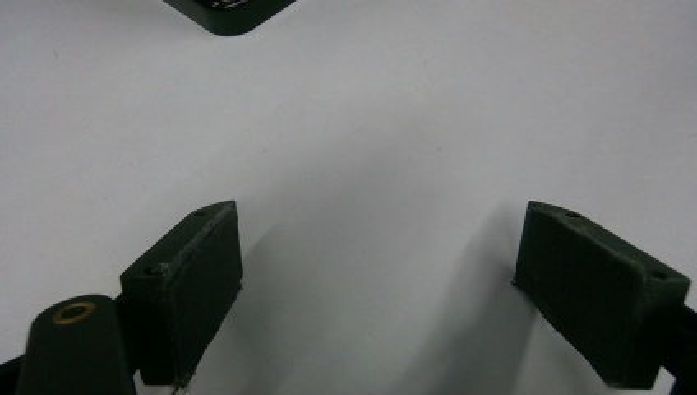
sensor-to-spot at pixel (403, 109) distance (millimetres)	137
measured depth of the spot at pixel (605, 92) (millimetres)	139
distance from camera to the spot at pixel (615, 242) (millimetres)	70
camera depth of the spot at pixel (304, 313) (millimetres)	106
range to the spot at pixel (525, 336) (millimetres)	103
